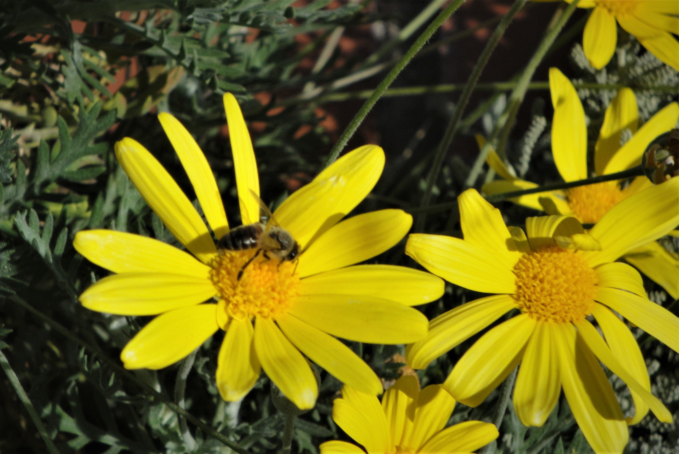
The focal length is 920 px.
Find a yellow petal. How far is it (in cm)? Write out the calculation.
Pixel: (377, 284)
Edges: (301, 281), (445, 285)
Size in pixels = sqrt((445 - 301)**2 + (285 - 281)**2) = 144 px
Real size ~ 2.2 cm
Depth = focal length * real size / size in pixels = 920 * 2.2 / 144 = 14.1 cm
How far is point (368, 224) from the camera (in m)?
0.141
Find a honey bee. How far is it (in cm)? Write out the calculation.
Pixel: (261, 238)
Edges: (220, 238), (297, 242)
Size in pixels = sqrt((297 - 220)**2 + (242 - 238)**2) = 77 px
Real size ~ 1.3 cm
Depth = focal length * real size / size in pixels = 920 * 1.3 / 77 = 15.5 cm
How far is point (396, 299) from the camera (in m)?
0.138
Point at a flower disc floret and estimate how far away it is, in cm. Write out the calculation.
Pixel: (254, 284)
Edges: (210, 273), (297, 294)
Size in pixels = sqrt((297 - 210)**2 + (294 - 273)**2) = 89 px
Real size ~ 1.5 cm
Depth = focal length * real size / size in pixels = 920 * 1.5 / 89 = 15.5 cm
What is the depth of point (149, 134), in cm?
19.8
